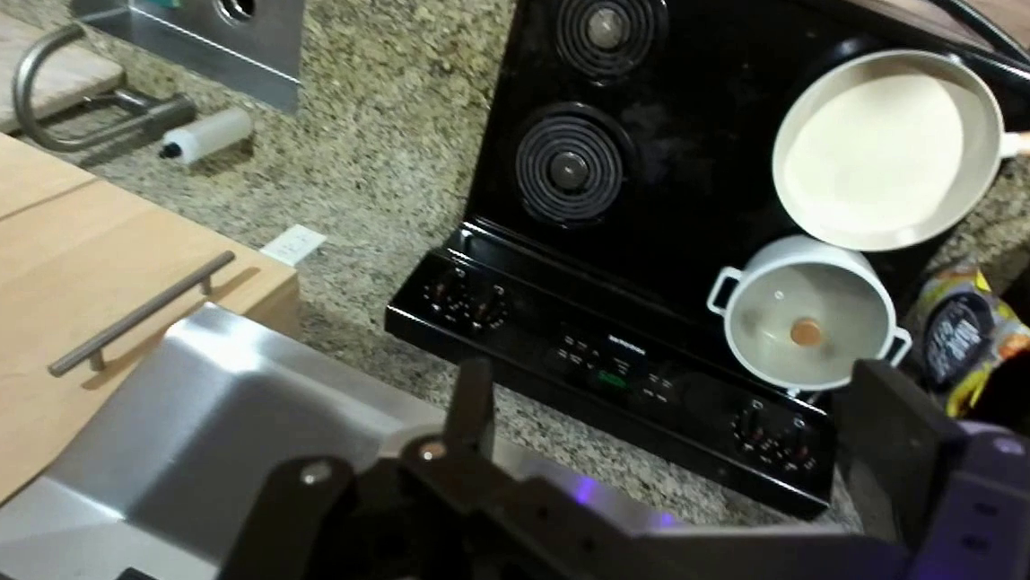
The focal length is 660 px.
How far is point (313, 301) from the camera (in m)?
1.13
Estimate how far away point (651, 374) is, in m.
1.09
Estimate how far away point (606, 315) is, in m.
1.18
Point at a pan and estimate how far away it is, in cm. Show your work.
Position in the image: (887, 153)
Edges: (897, 49), (971, 209)
Span in pixels = √((971 - 897)² + (209 - 49)²) = 176 px
Physical span ≈ 25.4 cm
Depth = focal length · physical span / span in pixels = 660 · 25.4 / 176 = 95.2 cm
